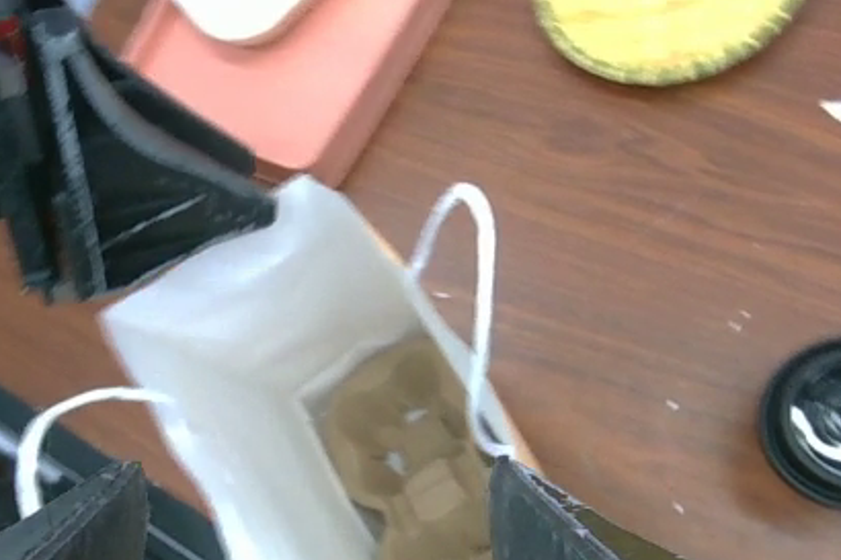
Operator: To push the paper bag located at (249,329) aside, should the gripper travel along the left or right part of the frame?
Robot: left
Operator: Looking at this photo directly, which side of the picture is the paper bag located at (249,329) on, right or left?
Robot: left
